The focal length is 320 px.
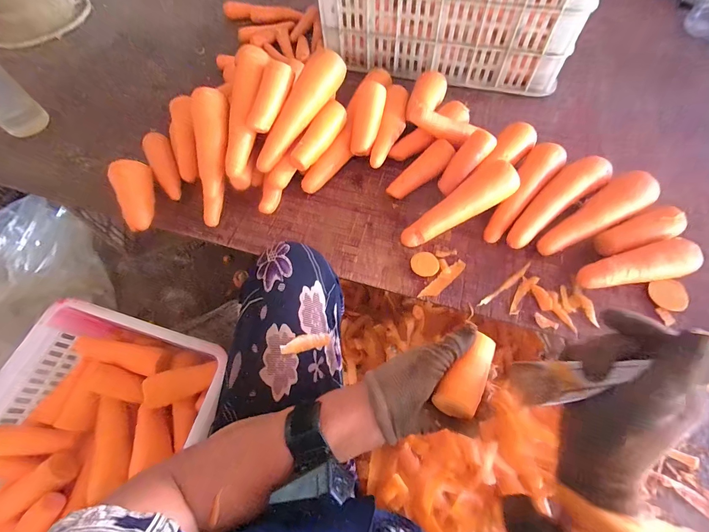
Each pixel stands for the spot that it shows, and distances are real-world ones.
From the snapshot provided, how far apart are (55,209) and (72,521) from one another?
2.952ft

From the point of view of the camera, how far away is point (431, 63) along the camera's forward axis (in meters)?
0.659

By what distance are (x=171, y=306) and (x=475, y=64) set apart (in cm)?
93.9

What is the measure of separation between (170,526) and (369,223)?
43.1 centimetres

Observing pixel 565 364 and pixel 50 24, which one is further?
pixel 50 24

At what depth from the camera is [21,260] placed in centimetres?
78.6

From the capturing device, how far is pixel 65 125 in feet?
2.195

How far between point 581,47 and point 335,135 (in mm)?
627

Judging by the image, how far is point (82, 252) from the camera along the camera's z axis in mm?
890

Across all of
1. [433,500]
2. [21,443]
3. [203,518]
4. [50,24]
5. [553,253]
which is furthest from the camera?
[50,24]

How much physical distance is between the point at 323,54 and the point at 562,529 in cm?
63.7

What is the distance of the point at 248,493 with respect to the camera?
11.04 inches

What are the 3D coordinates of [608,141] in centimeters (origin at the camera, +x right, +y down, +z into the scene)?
(46.7, -22.8, 58.7)

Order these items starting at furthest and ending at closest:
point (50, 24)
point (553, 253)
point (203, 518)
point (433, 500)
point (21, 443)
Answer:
point (50, 24), point (21, 443), point (553, 253), point (433, 500), point (203, 518)

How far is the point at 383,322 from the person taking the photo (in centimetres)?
57.4

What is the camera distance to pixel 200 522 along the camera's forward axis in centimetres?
27.0

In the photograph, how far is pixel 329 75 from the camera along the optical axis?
50.4cm

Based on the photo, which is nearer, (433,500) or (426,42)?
(433,500)

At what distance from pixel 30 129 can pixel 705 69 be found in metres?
1.393

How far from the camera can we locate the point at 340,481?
0.256m

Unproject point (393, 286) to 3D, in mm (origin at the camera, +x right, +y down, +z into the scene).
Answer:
(59, 30, 483)

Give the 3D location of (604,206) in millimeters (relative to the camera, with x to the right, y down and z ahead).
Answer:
(372, -89, 474)

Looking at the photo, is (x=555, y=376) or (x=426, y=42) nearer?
(x=555, y=376)
